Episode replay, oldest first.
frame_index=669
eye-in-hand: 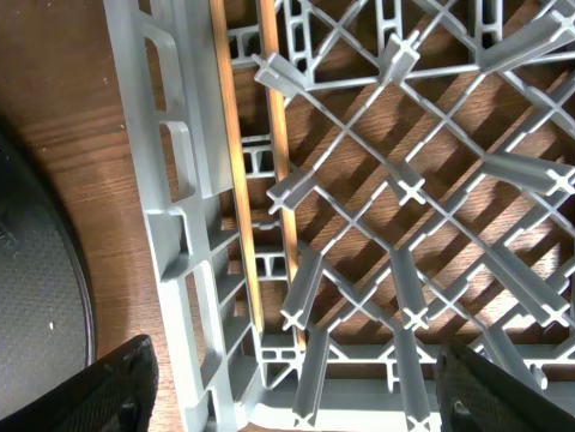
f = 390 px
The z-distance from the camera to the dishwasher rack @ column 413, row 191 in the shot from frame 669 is 14.8 centimeters.
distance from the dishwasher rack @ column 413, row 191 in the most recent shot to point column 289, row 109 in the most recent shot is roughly 11.8 centimeters
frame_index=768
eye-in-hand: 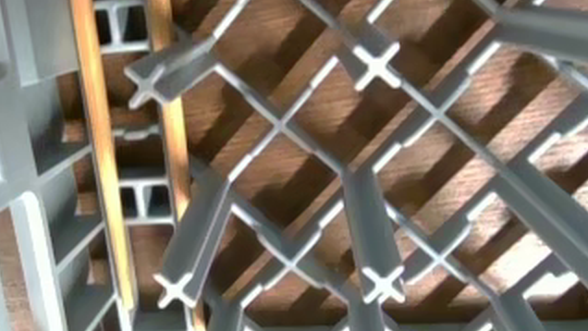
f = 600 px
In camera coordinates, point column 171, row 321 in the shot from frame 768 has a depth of 25.2 centimeters.
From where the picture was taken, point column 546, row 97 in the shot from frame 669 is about 19.0 centimeters away.
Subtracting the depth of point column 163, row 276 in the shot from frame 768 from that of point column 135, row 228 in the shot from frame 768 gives 9.5 centimeters.
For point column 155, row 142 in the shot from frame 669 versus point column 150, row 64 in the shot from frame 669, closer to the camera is point column 155, row 142 in the shot from frame 669.
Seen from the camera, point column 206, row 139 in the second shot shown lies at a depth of 23.6 centimeters.
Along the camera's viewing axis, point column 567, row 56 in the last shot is 15.6 centimeters out.
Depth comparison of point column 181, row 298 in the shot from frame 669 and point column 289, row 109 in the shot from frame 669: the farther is point column 289, row 109 in the shot from frame 669.
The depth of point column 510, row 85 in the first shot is 21.5 centimeters.
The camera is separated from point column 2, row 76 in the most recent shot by 16.0 centimeters.
